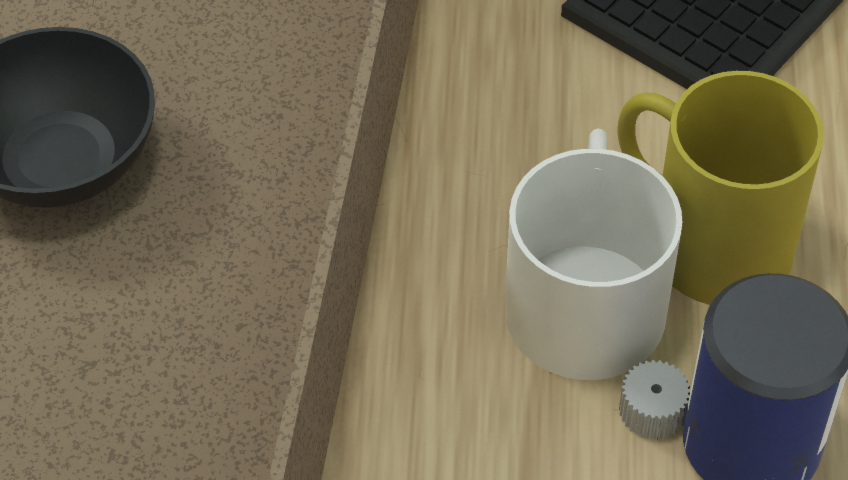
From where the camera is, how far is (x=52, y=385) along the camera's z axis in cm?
108.2

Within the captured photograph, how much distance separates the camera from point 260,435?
106.2 centimetres

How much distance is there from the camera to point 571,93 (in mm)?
1205

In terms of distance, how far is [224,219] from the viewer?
3.763 ft

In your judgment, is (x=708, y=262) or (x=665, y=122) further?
(x=665, y=122)

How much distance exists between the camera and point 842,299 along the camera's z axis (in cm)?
111.6

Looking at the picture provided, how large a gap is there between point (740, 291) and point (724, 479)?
0.352 ft

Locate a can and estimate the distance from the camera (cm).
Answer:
(766, 380), 95.5 cm

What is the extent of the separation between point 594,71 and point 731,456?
30.2 centimetres

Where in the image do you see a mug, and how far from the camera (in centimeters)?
(737, 148), 112.1 centimeters

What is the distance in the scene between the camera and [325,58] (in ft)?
3.999

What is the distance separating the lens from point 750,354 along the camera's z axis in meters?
0.964

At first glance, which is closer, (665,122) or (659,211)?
(659,211)

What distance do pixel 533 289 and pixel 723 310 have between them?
10.9cm

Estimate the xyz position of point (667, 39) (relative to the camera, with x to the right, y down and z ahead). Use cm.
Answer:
(14.8, -12.2, 120.8)

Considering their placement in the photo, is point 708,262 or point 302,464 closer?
point 302,464

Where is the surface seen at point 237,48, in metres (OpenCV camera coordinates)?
(-0.115, -0.118, 1.224)

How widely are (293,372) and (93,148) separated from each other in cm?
28.7

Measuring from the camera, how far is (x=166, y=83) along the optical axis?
1.208 meters
